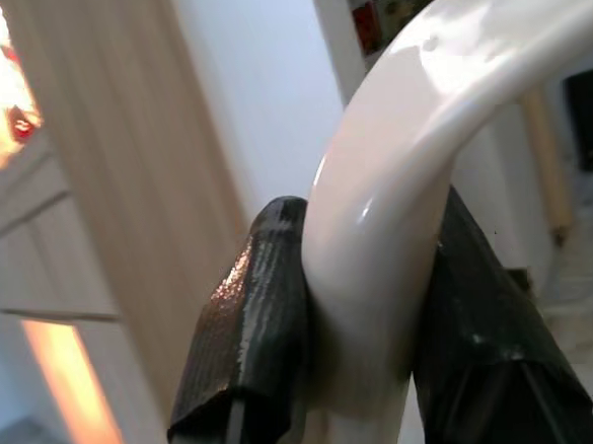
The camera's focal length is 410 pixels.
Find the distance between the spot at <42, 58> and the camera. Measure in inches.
The depth of the spot at <42, 58> is 33.0 inches.
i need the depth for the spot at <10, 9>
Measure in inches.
The camera is separated from the spot at <10, 9> by 32.3 inches.
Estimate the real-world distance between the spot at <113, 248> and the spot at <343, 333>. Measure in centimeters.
The estimated distance from the spot at <343, 333> to the spot at <113, 248> is 89.2 centimeters.
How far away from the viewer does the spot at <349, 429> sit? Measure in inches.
The spot at <349, 429> is at a depth of 3.1 inches.
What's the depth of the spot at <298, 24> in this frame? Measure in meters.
The camera is separated from the spot at <298, 24> by 0.862 meters.
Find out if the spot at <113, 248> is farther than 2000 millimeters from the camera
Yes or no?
No.
